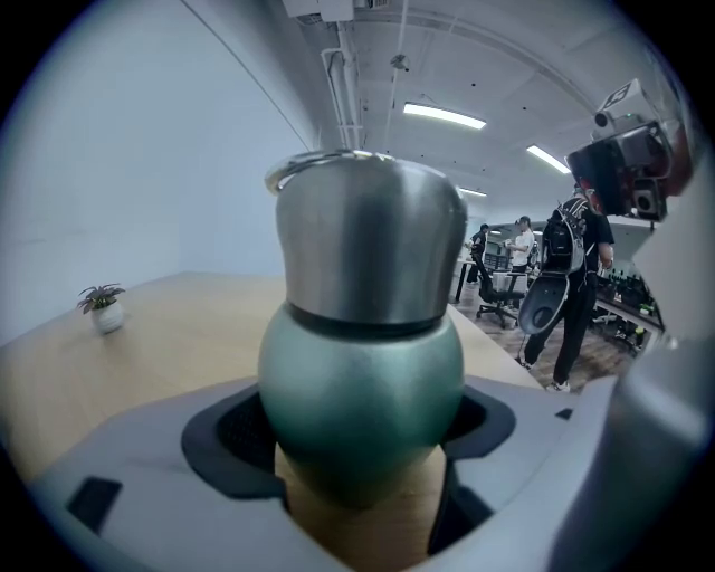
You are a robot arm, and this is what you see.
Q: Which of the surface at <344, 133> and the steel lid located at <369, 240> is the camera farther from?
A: It would be the surface at <344, 133>.
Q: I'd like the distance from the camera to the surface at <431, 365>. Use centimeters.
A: Around 8.0 cm.
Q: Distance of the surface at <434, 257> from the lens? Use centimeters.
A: About 8.0 cm.
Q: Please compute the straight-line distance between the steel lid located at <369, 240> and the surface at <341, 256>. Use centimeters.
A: Around 1.5 cm, point to point.
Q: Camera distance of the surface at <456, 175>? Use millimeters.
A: That's 4840 mm.
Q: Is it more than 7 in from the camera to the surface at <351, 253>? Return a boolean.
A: False
